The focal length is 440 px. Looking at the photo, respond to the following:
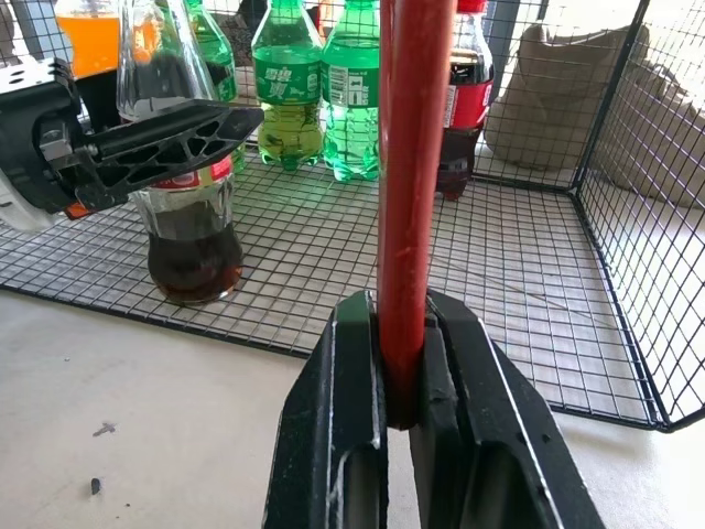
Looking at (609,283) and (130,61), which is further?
(609,283)

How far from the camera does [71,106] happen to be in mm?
162

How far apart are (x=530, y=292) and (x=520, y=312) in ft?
0.075

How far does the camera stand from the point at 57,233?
30.8cm

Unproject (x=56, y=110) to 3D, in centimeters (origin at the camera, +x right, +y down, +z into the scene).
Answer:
(-10.8, -5.7, 16.0)

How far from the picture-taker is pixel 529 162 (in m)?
0.391

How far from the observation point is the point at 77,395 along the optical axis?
0.676ft

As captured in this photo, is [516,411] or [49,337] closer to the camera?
[516,411]

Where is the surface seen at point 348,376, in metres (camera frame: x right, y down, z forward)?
(0.000, 0.017, 0.067)

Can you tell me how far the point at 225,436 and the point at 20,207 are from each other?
4.95 inches

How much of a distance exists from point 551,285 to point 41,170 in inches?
11.07

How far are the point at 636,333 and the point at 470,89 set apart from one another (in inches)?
7.33

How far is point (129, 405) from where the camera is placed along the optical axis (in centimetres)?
20.3

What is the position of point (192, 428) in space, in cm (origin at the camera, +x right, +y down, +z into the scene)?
(-7.0, 7.4, 19.5)

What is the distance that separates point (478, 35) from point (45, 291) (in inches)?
13.04

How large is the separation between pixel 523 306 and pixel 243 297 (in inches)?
6.70

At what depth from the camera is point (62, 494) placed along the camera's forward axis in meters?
0.170

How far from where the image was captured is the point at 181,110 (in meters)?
0.177

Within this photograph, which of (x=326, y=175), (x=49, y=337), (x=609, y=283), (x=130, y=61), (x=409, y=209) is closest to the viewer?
(x=409, y=209)

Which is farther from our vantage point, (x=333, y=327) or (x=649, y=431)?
(x=649, y=431)

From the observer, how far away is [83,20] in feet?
1.165

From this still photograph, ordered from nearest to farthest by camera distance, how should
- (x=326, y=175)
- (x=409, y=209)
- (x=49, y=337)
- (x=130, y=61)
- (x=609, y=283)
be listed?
(x=409, y=209)
(x=130, y=61)
(x=49, y=337)
(x=609, y=283)
(x=326, y=175)

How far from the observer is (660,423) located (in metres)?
0.200
